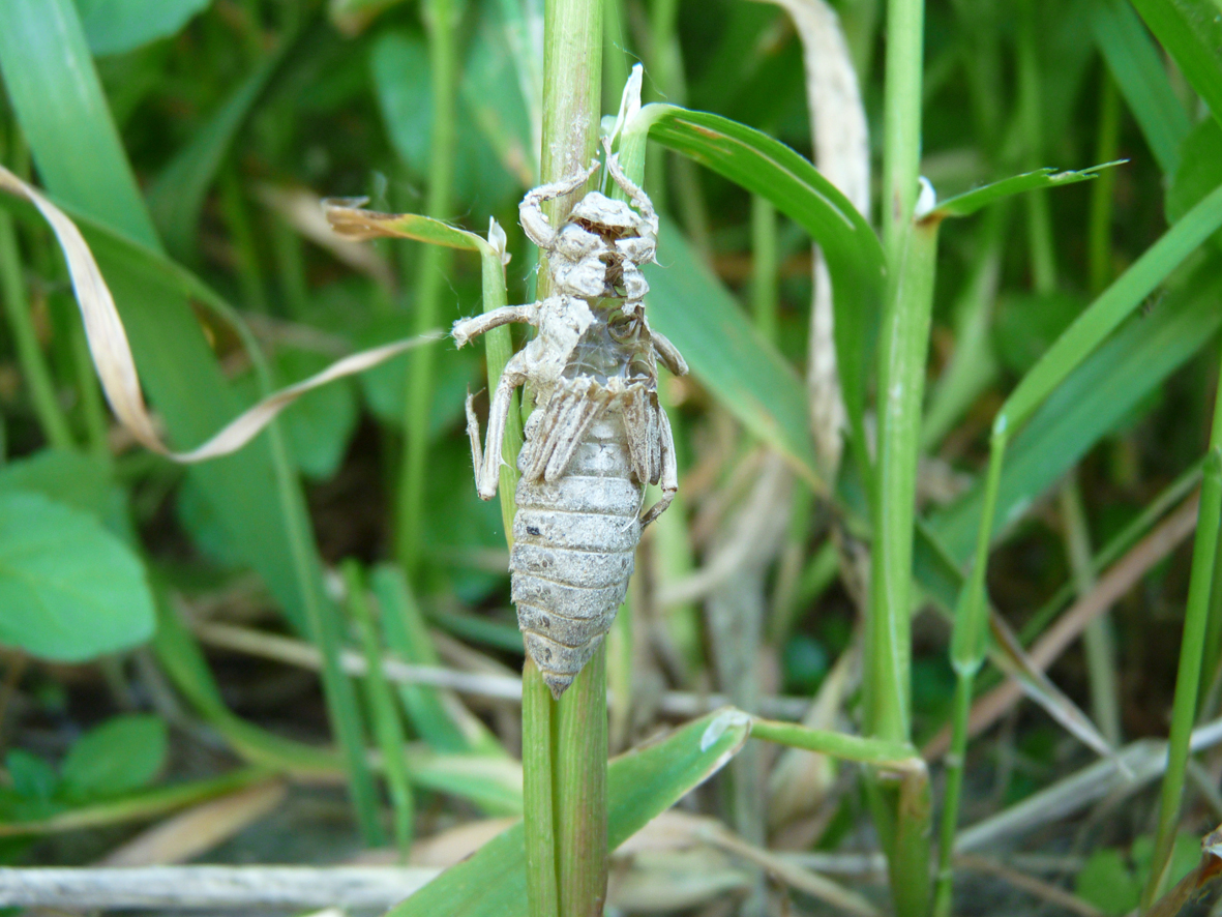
how long is the pale beige exoskeleton at x=582, y=420
(A) 0.052 m (B) 0.031 m
-> (B) 0.031 m
Which has the larger depth value, the dried brown grass blade at x=1078, y=624 or the pale beige exoskeleton at x=582, y=420?
(A) the dried brown grass blade (B) the pale beige exoskeleton
-> (A) the dried brown grass blade
I'm about to grab the pale beige exoskeleton at x=582, y=420. How wide is it in meters?
-> 0.012 m
Depth reading at the green grass blade at x=803, y=208?
(A) 0.135 m (B) 0.074 m
-> (B) 0.074 m
How far is it from the green grass blade at x=803, y=208 over to the pale beige exoskeleton at x=582, y=420?
(A) 0.009 m (B) 0.020 m (C) 0.004 m (D) 0.043 m
-> (B) 0.020 m
